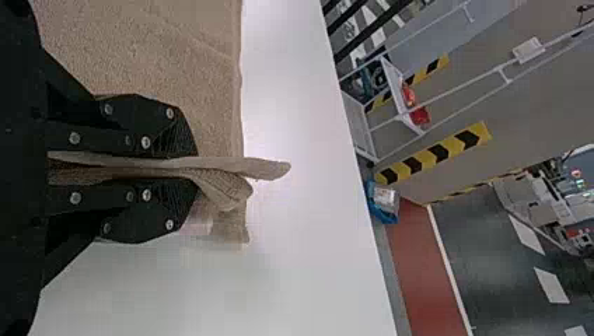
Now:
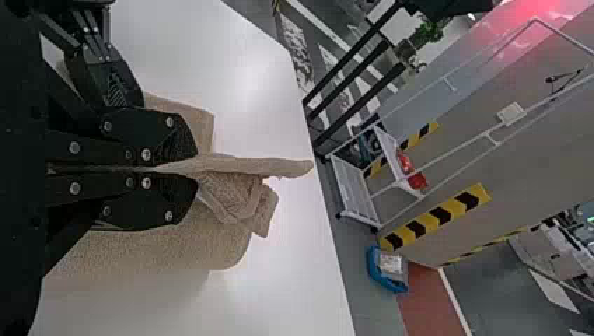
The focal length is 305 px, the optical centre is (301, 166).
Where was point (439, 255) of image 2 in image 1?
[429, 193]
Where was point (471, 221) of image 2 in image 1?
[467, 160]
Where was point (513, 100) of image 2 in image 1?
[533, 34]
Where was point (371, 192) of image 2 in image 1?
[371, 126]
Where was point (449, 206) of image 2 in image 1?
[448, 144]
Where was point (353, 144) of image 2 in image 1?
[356, 78]
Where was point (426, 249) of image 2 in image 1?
[419, 186]
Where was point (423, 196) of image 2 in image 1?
[424, 133]
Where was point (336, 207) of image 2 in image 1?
hidden
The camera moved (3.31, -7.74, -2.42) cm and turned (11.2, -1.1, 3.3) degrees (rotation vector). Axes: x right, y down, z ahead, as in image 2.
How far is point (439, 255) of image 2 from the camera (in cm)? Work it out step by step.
Match in image 1: (429, 193)
Lens distortion: small
With the camera's turn undone = (429, 193) rotated by (-11.2, 1.1, -3.3) degrees = (444, 247)
Disparity in y = 247 − 255 = -8 px, too small to triangulate
Estimated depth ≈ 239.7 cm
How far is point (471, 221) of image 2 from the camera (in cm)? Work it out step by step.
Match in image 1: (467, 160)
Lens distortion: small
With the camera's turn undone = (467, 160) rotated by (-11.2, 1.1, -3.3) degrees = (478, 210)
Disparity in y = 210 − 221 = -11 px
Pixels from centre = 210 − 166 = 44 px
Depth = (focal length × move down − pixels from centre × move ahead) / disparity = (305 × (-7.74) − 44 × (-2.42)) / (-11) = (-2360.7 − (-106.48)) / (-11) = -2254.22 / (-11) = 204.9 cm
